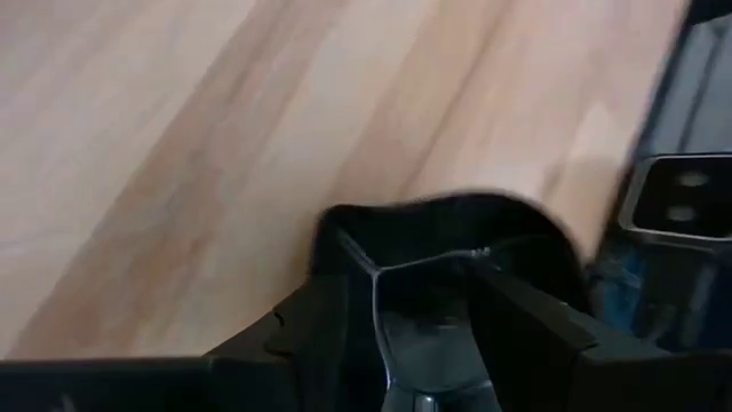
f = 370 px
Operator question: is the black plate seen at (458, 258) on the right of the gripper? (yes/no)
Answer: yes
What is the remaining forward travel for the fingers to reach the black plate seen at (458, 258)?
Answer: 2.2 cm
